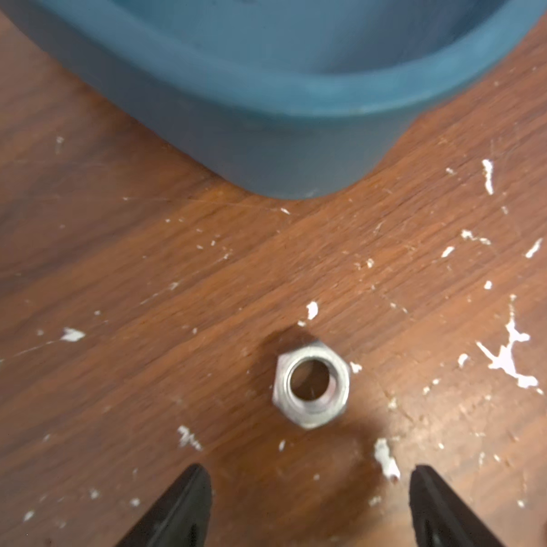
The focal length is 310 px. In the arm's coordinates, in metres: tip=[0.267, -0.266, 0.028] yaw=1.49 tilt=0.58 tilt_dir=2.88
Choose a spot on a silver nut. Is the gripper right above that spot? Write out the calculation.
Silver nut: pixel (310, 415)
Spot straight below the gripper: (303, 461)
Error right in the picture ~ 0.001 m
Error up in the picture ~ 0.016 m
Picture right, in the arm's axes = (cos(yaw), sin(yaw)) = (cos(1.49), sin(1.49)) = (0.081, 0.997)
Picture up, in the arm's axes = (-sin(yaw), cos(yaw)) = (-0.997, 0.081)
Move = error right * picture right + error up * picture up = 0.001 * (0.081, 0.997) + 0.016 * (-0.997, 0.081) = (-0.016, 0.002) m
Target = tip + move = (0.267, -0.266) + (-0.016, 0.002) = (0.251, -0.264) m
Distance to move = sqrt((-0.016)**2 + 0.002**2) = 0.016 m
Lined up (within 0.02 m)? 0.016 < 0.02, so yes
